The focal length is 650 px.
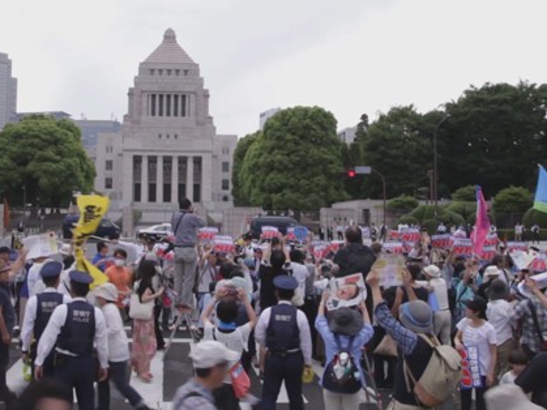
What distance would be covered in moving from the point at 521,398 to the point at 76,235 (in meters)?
5.75

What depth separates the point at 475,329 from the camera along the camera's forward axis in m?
6.54

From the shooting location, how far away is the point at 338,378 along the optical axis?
571cm

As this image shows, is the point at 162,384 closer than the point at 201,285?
Yes

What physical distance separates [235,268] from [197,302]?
2434 mm

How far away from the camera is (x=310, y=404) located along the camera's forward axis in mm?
8121

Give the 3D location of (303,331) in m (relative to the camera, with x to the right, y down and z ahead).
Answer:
(0.27, 1.15, 6.09)

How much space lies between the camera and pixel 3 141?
57613 millimetres

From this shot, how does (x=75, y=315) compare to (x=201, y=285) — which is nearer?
(x=75, y=315)

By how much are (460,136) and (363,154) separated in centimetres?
836

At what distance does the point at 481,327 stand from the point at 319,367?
3768mm

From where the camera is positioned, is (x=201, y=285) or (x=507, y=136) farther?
(x=507, y=136)

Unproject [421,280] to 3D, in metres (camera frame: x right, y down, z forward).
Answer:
(2.10, 1.07, 9.64)

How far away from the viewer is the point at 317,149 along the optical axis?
58293 mm

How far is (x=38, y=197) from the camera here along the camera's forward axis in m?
60.9

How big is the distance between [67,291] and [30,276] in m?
1.16

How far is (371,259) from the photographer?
944cm

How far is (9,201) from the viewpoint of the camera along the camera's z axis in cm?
5957

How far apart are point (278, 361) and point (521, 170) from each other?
55690 millimetres

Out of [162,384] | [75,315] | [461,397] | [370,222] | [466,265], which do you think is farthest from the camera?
[370,222]

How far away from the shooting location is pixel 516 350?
656 centimetres

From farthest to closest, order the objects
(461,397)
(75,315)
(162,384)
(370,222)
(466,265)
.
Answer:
(370,222) → (466,265) → (162,384) → (461,397) → (75,315)

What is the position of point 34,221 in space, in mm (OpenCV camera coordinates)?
(-21089, 1465, 56284)
